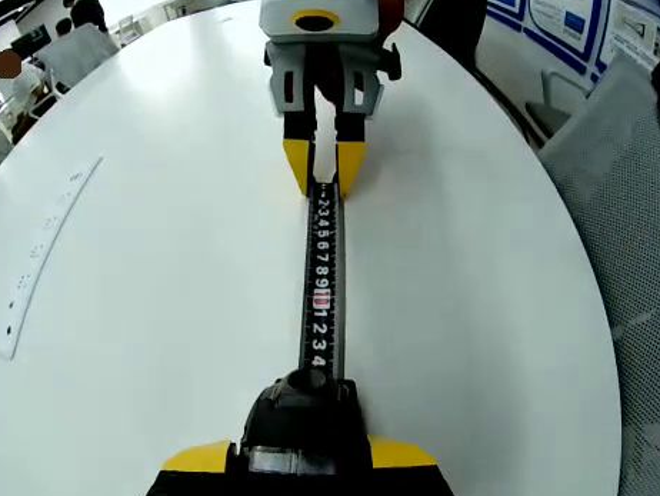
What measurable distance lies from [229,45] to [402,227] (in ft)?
2.10

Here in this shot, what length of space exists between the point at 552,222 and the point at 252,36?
725mm

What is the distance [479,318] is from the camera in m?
0.19

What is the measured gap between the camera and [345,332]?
18.6 cm

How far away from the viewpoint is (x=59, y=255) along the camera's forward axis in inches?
9.33

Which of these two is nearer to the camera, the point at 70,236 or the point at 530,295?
the point at 530,295

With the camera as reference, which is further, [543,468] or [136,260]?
[136,260]

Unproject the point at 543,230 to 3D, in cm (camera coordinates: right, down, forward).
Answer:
(20.0, -2.4, 23.5)

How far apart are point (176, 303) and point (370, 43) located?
0.789 feet

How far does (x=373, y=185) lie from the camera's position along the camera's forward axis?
0.857ft

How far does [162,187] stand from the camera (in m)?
0.28

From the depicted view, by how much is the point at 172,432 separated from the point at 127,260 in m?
0.15

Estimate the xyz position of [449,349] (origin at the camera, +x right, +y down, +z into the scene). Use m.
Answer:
(0.078, 0.063, 0.178)

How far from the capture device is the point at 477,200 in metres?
0.25

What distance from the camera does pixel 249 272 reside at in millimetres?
214

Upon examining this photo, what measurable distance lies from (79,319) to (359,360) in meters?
0.24

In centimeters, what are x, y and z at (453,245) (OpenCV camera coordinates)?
(9.6, -0.4, 22.4)

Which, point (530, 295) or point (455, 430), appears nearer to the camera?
point (455, 430)

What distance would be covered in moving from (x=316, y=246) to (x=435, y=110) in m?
0.26

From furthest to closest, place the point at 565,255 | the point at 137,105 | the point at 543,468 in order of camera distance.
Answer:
the point at 137,105
the point at 565,255
the point at 543,468

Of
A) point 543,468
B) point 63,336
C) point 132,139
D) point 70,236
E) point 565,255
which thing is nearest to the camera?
point 543,468

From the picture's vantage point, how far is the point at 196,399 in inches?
6.37

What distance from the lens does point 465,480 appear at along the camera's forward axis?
0.424 feet
